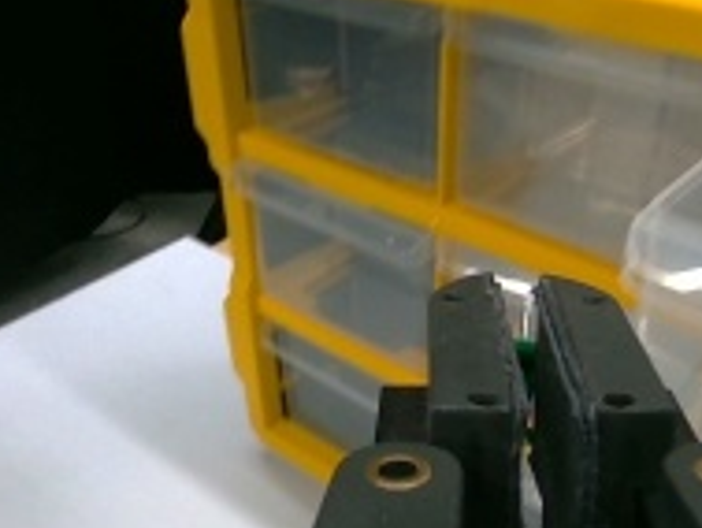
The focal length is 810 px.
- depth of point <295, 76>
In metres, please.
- 0.369 m.
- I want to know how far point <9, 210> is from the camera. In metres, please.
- 1.568 m.
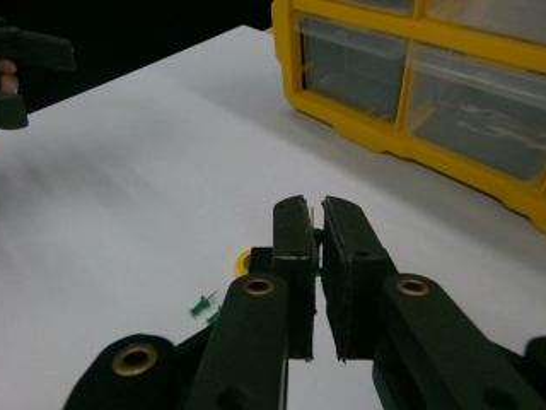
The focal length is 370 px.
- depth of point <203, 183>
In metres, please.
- 0.342 m.
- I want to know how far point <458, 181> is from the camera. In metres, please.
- 0.308 m.
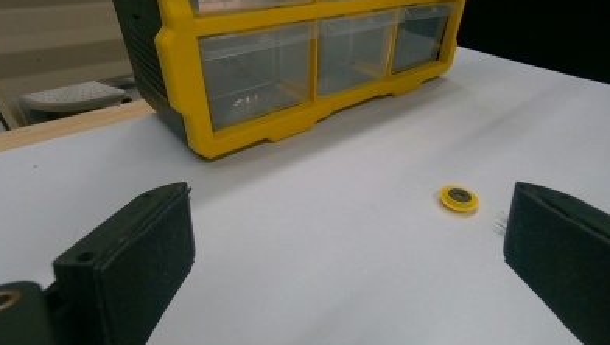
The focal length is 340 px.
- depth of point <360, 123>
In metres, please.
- 0.376 m.
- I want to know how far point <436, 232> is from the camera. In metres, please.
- 0.240 m.
